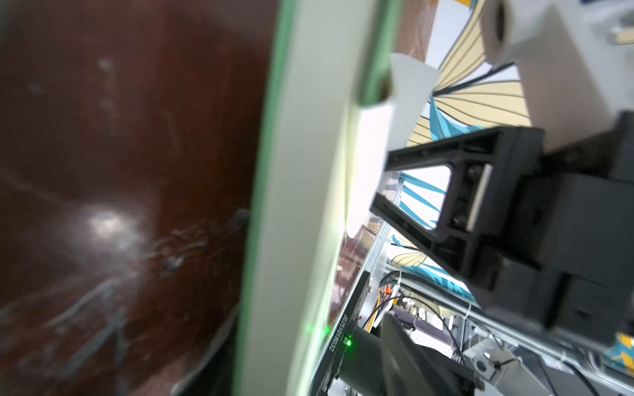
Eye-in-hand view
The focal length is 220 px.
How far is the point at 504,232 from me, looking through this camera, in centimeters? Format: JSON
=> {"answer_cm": 9.2}
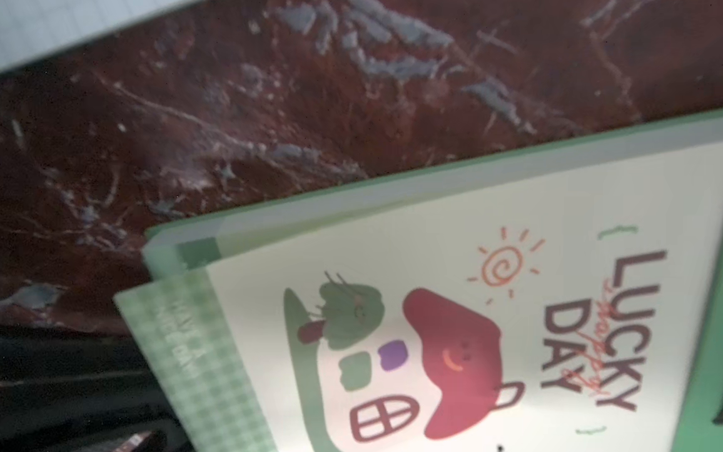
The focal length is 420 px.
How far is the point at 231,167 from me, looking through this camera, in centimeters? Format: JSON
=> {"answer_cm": 9.9}
